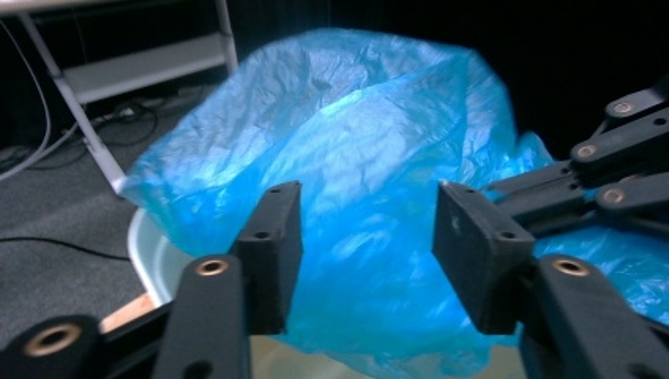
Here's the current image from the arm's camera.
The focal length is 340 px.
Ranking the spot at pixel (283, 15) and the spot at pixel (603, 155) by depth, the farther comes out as the spot at pixel (283, 15).
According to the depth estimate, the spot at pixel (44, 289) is 1.09m from the camera.
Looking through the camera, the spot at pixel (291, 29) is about 2.22m away.
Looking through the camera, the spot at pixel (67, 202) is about 1.36m away.
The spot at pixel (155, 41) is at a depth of 1.67m.
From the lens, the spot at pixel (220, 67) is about 2.04m away.
